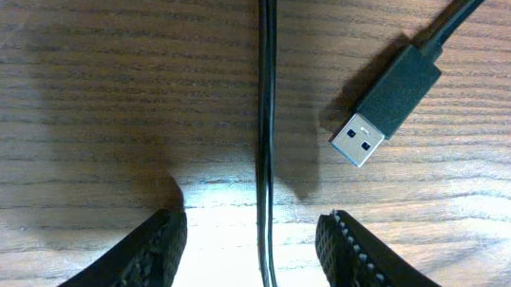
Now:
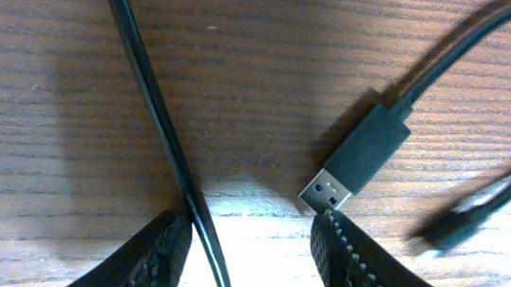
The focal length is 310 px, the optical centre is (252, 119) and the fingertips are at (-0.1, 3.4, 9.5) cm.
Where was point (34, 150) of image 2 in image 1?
[5, 114]
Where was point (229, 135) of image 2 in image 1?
[215, 97]
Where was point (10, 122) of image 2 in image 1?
out of view
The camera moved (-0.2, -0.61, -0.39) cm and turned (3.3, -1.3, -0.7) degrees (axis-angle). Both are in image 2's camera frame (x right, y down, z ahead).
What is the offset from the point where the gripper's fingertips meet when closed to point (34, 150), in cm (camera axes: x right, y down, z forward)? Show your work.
In image 1: (5, 114)
Lens distortion: small
Without the rotation = (5, 114) rotated by (-3.3, 1.3, 0.7) degrees = (16, 129)
Shift in y = 129 - 150 = -21 px
Pixels from centre = 129 - 119 = 10 px
Depth = (focal length * move down - pixels from centre * move ahead) / shift = (310 * (-0.61) - 10 * (-0.39)) / (-21) = (-189.1 - (-3.9)) / (-21) = -185.2 / (-21) = 8.8 cm
Right of the camera = (x - centre x) * depth / focal length = (34 - 252) * 8.8 / 310 = -6.2 cm
Down from the camera = (y - centre y) * depth / focal length = (150 - 119) * 8.8 / 310 = 0.9 cm
Offset = (right, down, depth) - fingertips = (-6.2, 0.9, 8.8) - (-0.1, 3.4, 9.5) = (-6.1, -2.5, -0.7) cm
If I closed now, would that point be between the fingertips? no
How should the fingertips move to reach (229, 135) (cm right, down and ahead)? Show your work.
In image 1: (215, 97)
Lens distortion: small
Without the rotation = (215, 97) rotated by (-3.3, 1.3, 0.7) degrees = (222, 115)
Shift in y = 115 - 135 = -20 px
Pixels from centre = 115 - 119 = -4 px
Depth = (focal length * move down - pixels from centre * move ahead) / shift = (310 * (-0.61) - (-4) * (-0.39)) / (-20) = (-189.1 - 1.56) / (-20) = -190.66 / (-20) = 9.5 cm
Right of the camera = (x - centre x) * depth / focal length = (229 - 252) * 9.5 / 310 = -0.7 cm
Down from the camera = (y - centre y) * depth / focal length = (135 - 119) * 9.5 / 310 = 0.5 cm
Offset = (right, down, depth) - fingertips = (-0.7, 0.5, 9.5) - (-0.1, 3.4, 9.5) = (-0.6, -2.9, 0.0) cm
If I closed now, would that point be between the fingertips? no
